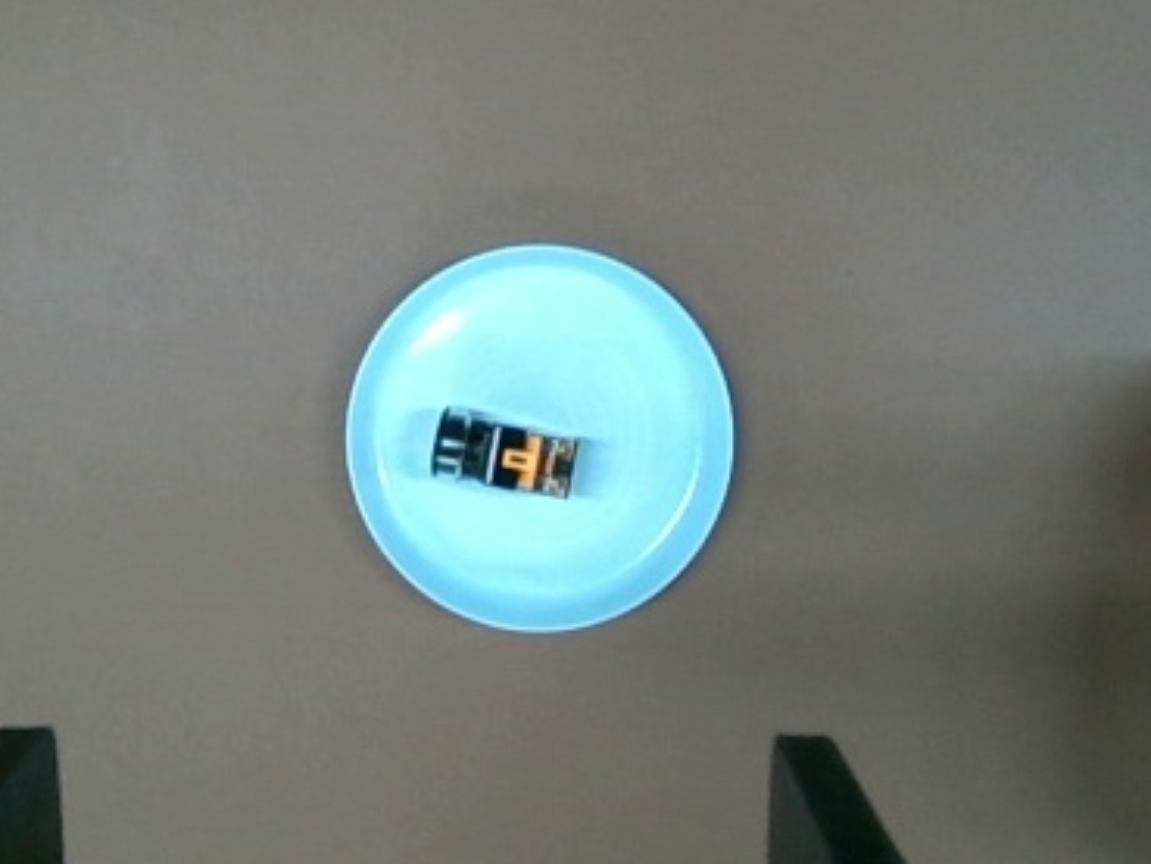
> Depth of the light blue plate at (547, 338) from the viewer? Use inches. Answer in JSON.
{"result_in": 23.5}
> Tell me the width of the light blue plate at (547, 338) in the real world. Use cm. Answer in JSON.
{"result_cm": 18.6}
